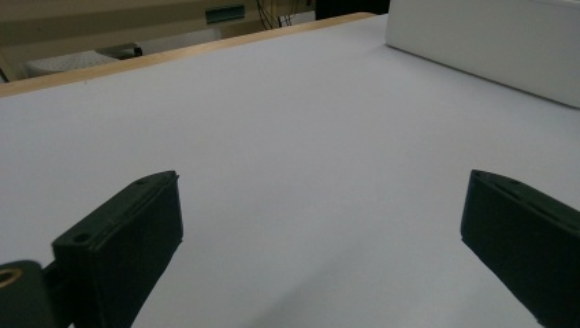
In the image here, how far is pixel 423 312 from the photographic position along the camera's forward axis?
0.15m

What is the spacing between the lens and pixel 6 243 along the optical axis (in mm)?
170

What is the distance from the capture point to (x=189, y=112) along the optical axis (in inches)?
11.34

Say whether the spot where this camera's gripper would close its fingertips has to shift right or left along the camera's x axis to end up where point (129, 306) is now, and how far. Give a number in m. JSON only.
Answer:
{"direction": "left", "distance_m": 0.046}

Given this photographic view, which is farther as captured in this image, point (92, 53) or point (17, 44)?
point (92, 53)

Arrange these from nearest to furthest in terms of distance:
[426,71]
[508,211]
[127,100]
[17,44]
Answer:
1. [508,211]
2. [127,100]
3. [426,71]
4. [17,44]

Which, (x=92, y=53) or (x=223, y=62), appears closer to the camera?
(x=223, y=62)

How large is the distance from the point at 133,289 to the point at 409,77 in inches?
14.79

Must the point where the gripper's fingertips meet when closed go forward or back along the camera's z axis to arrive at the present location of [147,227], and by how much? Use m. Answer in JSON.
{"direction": "back", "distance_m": 0.042}

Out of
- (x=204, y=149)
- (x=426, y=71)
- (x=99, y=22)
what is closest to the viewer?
(x=204, y=149)

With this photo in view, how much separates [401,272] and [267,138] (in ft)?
0.49

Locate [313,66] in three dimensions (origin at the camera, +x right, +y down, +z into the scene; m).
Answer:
(0.030, -0.127, 0.386)

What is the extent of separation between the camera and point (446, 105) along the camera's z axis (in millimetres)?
314

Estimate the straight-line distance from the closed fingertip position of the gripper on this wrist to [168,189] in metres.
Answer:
0.05

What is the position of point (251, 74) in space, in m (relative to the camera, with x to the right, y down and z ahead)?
(-0.048, -0.109, 0.360)

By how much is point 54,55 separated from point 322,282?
1446 millimetres

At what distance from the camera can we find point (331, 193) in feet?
0.69

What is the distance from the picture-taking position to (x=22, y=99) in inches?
11.70

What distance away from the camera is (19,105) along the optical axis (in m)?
0.29

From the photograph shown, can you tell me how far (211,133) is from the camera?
262mm

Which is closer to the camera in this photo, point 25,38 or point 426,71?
point 426,71

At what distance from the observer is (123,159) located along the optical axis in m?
0.23

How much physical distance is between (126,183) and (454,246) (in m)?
0.22

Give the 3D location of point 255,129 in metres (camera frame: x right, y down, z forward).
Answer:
(-0.032, -0.032, 0.270)

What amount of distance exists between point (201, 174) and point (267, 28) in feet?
5.37

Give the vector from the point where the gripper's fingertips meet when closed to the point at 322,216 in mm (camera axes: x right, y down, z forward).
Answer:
(11, 27, 80)

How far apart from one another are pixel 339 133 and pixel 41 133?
0.26m
